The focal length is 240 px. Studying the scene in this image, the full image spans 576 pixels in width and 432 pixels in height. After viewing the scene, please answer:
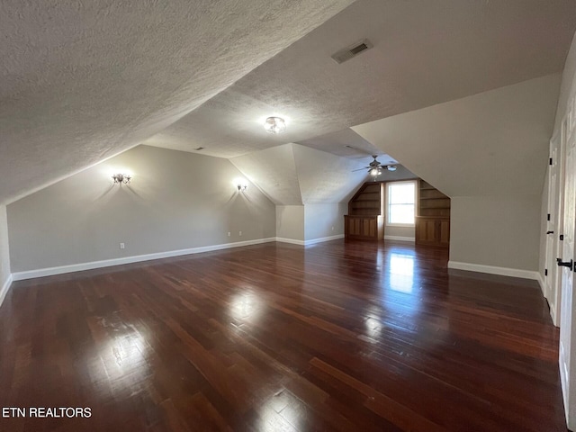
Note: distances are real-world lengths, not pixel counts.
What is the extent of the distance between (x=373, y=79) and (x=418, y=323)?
2.52 meters

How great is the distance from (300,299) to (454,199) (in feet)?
11.6

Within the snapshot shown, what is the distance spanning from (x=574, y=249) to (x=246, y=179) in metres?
6.73

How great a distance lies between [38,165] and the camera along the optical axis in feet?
6.75

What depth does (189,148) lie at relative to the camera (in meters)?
5.55

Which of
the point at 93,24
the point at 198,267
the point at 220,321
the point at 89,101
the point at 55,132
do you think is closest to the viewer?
the point at 93,24

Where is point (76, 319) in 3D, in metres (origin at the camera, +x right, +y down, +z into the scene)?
(-2.31, 1.14, 2.67)

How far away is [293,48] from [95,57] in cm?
163

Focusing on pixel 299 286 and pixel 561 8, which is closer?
pixel 561 8

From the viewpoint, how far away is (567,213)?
68.5 inches

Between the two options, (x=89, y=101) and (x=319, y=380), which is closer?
(x=89, y=101)

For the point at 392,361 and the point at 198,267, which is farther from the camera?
the point at 198,267

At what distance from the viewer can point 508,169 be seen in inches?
141

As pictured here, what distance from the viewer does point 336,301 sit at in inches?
123

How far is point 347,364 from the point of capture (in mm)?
1889

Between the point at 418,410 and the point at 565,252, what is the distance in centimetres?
155

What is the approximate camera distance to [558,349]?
6.74 feet

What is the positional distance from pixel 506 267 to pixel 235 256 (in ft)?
17.1

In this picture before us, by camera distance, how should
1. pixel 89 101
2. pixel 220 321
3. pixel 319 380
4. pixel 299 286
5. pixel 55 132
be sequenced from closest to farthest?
pixel 89 101 → pixel 55 132 → pixel 319 380 → pixel 220 321 → pixel 299 286

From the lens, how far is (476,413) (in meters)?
1.45

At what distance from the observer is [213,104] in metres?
3.16

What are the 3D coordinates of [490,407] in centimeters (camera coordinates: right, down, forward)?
(123, 117, 149)

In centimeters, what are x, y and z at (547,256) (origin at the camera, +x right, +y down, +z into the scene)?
(329, 52, 310)
